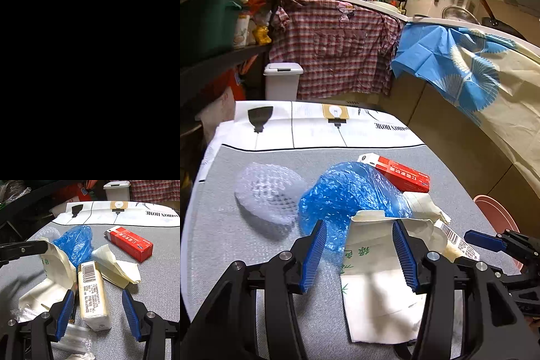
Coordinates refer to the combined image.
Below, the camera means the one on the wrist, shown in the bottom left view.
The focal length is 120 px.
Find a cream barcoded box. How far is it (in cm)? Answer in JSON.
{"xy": [92, 293], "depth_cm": 11.9}
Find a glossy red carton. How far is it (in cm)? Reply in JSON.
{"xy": [131, 243], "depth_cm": 21.0}
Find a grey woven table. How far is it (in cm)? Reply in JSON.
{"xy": [166, 284], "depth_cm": 15.9}
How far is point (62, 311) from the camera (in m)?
0.083
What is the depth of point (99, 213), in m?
0.384
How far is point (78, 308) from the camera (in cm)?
16.4
